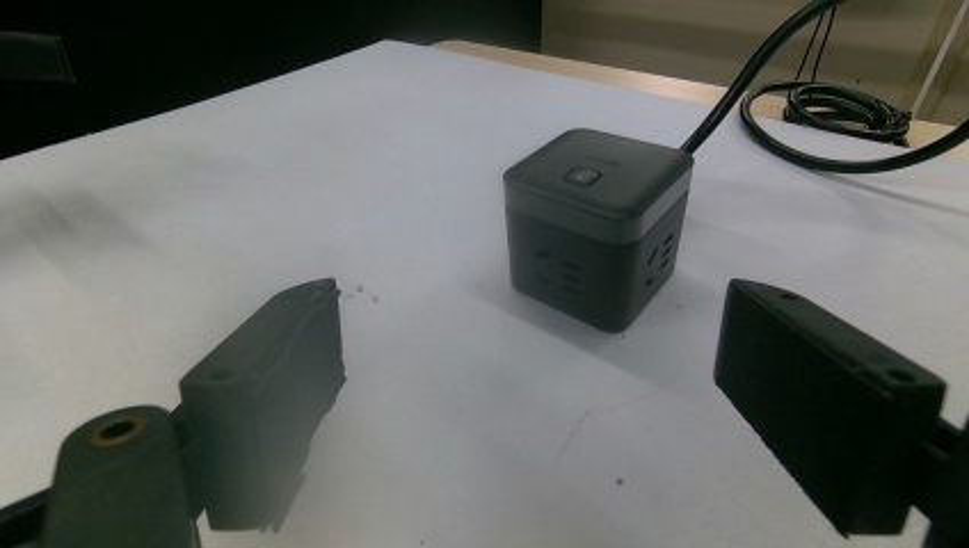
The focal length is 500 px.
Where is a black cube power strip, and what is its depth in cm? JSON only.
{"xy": [597, 188], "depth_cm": 18.1}
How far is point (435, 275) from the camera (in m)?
0.243
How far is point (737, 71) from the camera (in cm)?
130.4
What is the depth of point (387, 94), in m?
0.453
